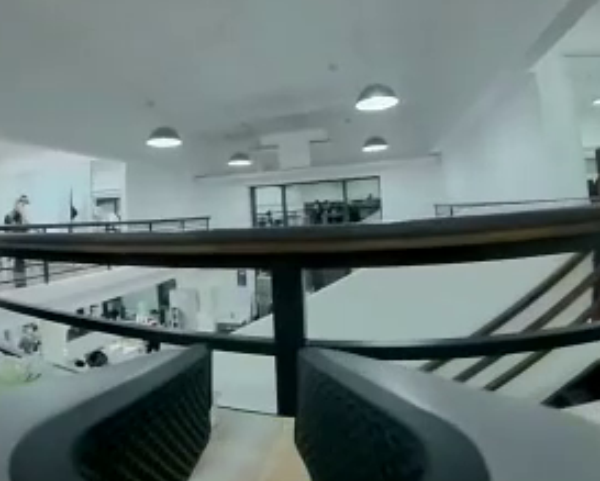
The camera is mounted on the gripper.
(1) Depth reading at point (293, 56)?
A) 11.39 m
B) 5.64 m
C) 3.97 m
D) 8.01 m
Solution: C
(2) What depth does the camera see point (339, 154) at?
A) 6.07 m
B) 3.73 m
C) 9.88 m
D) 16.09 m
Solution: A
(3) Give the depth of point (135, 372) relative to the camera.
A) 0.28 m
B) 0.15 m
C) 0.08 m
D) 0.05 m
Solution: C
(4) Depth reading at point (7, 45)?
A) 0.94 m
B) 2.73 m
C) 1.60 m
Solution: B
(5) does point (242, 36) sit closer to the lens than point (271, 99) does
A) Yes
B) No
Solution: A
(6) I'd like the distance from the camera to point (530, 143).
A) 2.91 m
B) 0.71 m
C) 1.43 m
D) 5.89 m
Solution: A
